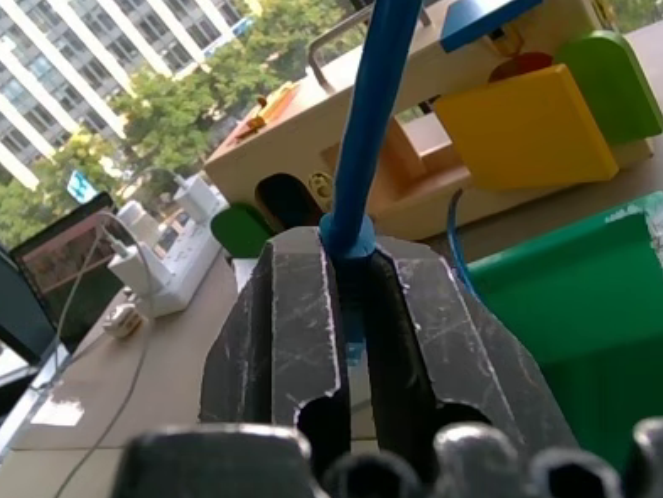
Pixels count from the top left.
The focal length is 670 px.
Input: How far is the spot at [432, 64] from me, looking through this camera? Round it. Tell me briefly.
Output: Around 46 centimeters.
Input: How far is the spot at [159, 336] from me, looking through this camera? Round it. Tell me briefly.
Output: Around 76 centimeters.
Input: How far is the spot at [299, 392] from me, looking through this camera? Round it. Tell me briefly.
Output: Around 6 centimeters.
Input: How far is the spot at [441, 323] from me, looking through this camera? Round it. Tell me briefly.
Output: Around 8 centimeters.
